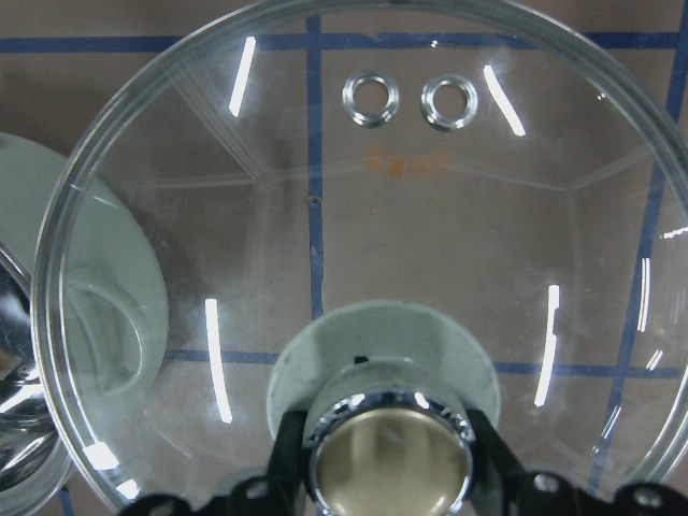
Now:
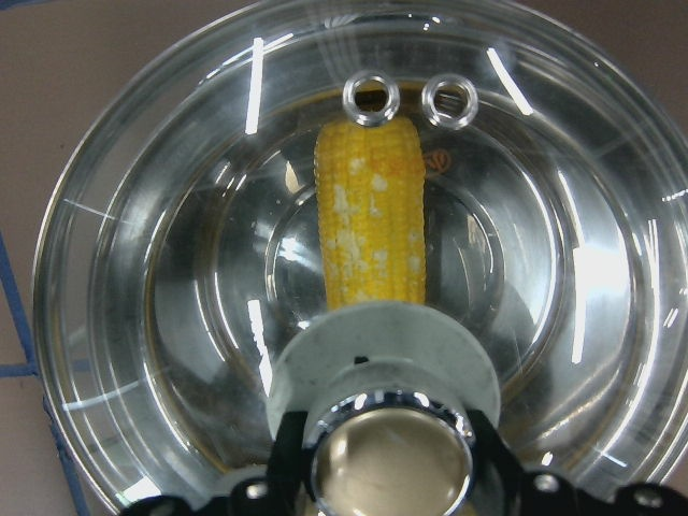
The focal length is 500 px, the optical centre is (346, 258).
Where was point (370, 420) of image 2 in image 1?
moved
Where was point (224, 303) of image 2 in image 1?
out of view
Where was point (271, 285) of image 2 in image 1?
out of view
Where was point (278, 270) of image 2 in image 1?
out of view
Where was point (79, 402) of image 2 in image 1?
out of view
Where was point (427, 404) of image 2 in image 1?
moved
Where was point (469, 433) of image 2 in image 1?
moved
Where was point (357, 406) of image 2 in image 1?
moved
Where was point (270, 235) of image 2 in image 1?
out of view
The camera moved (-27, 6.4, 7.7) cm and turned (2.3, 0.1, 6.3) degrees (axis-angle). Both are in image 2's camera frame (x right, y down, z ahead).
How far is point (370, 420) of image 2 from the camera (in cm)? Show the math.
Match in image 1: it moved, so can't triangulate
Depth by eye ≈ 12.6 cm
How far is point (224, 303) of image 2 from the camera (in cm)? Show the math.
Match in image 1: out of view, so can't triangulate
Depth by eye ≈ 27.7 cm
